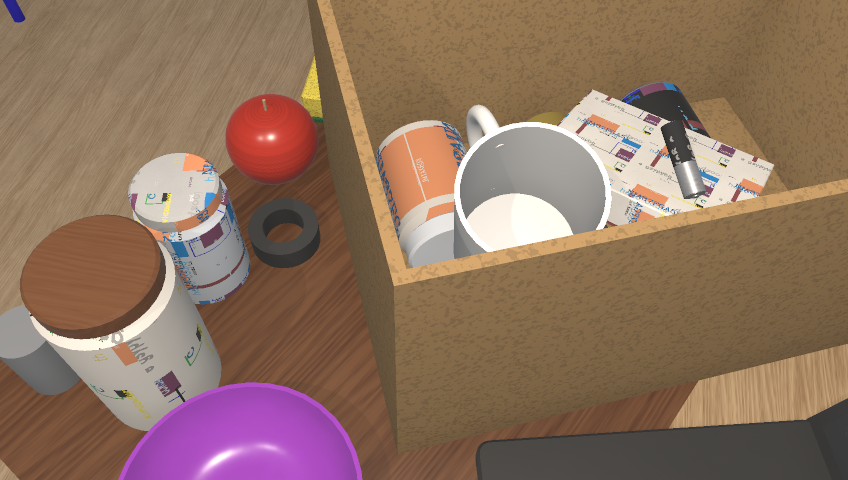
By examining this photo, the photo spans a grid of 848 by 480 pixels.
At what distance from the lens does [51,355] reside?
46.6 cm

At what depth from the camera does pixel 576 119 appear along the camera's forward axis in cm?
51.9

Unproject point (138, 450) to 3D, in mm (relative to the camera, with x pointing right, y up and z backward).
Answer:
(-174, -129, -439)

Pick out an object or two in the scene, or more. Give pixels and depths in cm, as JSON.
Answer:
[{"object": "jar", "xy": [120, 317], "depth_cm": 36.8}]

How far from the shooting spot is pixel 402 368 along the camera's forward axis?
367 mm

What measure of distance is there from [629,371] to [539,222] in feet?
0.375

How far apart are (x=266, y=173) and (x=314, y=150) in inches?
1.73

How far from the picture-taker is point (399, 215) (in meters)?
0.524

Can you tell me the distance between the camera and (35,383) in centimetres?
48.0

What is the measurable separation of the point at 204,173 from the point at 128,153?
1.258 metres

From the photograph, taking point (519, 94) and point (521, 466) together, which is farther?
point (519, 94)

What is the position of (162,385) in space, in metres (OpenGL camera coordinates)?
(-0.157, -0.087, -0.432)

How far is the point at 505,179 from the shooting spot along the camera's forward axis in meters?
0.475

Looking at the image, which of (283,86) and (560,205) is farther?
(283,86)

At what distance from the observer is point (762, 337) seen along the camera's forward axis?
0.471m

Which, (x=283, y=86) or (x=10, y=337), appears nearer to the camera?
(x=10, y=337)

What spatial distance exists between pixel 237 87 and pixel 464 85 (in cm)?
127.9

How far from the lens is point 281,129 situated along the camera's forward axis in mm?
555
